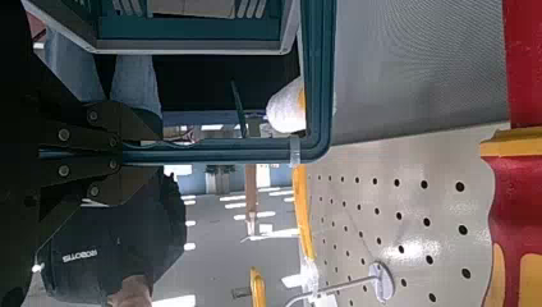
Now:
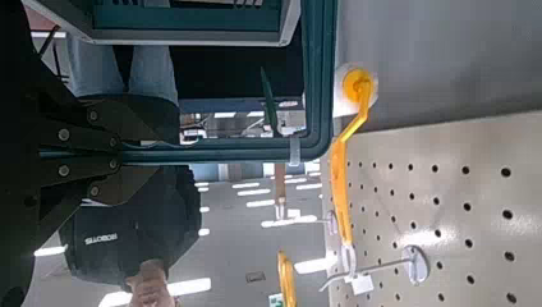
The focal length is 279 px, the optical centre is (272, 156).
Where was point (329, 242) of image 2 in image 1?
[303, 258]
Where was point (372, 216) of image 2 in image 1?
[342, 231]
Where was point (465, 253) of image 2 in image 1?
[427, 270]
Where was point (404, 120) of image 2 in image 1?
[371, 134]
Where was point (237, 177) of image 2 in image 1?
[224, 189]
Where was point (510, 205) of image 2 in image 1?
[464, 220]
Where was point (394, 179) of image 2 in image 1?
[360, 194]
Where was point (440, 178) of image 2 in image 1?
[401, 192]
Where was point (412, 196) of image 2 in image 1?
[377, 211]
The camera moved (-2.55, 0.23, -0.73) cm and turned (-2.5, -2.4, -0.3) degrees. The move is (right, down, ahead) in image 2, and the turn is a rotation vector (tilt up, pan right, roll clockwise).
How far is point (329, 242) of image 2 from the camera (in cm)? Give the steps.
Match in image 1: (303, 258)
Lens distortion: small
With the camera's turn undone = (303, 258) rotated by (2.5, 2.4, 0.3) degrees = (314, 245)
Parallax in x = 314 − 329 = -15 px
Pixels from centre = 314 − 272 = 42 px
Depth = (focal length × move right − pixels from centre × move ahead) ÷ parallax = (279 × (-2.55) − 42 × (-0.73)) ÷ (-15) = (-711.45 − (-30.66)) ÷ (-15) = -680.79 ÷ (-15) = 45.4 cm
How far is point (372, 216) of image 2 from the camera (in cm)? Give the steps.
Match in image 1: (342, 231)
Lens distortion: small
With the camera's turn undone = (342, 231) rotated by (2.5, 2.4, 0.3) degrees = (353, 219)
Parallax in x = 353 − 372 = -19 px
Pixels from centre = 353 − 272 = 81 px
Depth = (focal length × move right − pixels from centre × move ahead) ÷ parallax = (279 × (-2.55) − 81 × (-0.73)) ÷ (-19) = (-711.45 − (-59.13)) ÷ (-19) = -652.32 ÷ (-19) = 34.3 cm
